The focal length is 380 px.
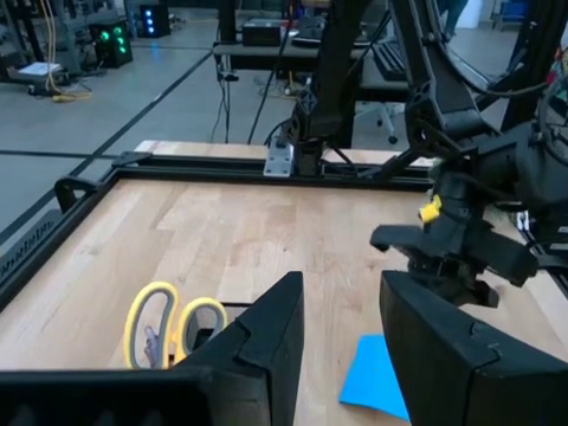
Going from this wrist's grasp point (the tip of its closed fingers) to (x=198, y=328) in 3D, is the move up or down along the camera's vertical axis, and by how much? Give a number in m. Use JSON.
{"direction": "down", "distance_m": 0.113}

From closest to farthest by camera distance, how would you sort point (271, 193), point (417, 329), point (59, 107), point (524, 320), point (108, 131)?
point (417, 329) → point (524, 320) → point (271, 193) → point (108, 131) → point (59, 107)

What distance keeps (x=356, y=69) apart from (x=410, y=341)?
3.521 ft

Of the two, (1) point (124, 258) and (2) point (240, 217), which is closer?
(1) point (124, 258)

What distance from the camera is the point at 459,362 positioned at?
0.060 metres

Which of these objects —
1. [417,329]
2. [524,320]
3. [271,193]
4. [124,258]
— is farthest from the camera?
[271,193]

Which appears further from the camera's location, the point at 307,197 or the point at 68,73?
the point at 68,73

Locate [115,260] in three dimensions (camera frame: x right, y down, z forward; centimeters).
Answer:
(-24.0, 6.9, 55.8)

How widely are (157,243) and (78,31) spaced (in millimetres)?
4912

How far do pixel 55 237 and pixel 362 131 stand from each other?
9.245ft

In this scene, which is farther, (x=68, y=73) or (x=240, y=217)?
(x=68, y=73)

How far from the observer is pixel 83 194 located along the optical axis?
2.293ft

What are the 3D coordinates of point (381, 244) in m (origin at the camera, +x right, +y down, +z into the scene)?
(0.095, 0.031, 0.368)

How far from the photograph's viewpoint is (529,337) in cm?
44.0

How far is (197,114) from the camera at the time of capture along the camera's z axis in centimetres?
347.1

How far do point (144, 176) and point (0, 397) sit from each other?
2.492 ft

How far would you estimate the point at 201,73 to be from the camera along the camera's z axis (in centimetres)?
454.0

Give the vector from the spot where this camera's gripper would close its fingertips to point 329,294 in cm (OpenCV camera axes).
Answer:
(4.5, 8.7, 39.3)

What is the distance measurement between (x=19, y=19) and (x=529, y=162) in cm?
506.1

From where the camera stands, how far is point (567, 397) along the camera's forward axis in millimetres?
38

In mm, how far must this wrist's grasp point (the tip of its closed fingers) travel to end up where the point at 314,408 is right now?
316

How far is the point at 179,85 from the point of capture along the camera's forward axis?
414.9cm

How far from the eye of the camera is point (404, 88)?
43.45 inches

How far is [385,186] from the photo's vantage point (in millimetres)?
724

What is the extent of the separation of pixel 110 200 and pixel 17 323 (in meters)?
0.272

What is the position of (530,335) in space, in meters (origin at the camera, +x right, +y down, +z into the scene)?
(0.298, 0.148, 0.442)

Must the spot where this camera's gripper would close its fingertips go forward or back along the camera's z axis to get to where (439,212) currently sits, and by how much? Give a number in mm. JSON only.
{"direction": "forward", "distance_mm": 278}
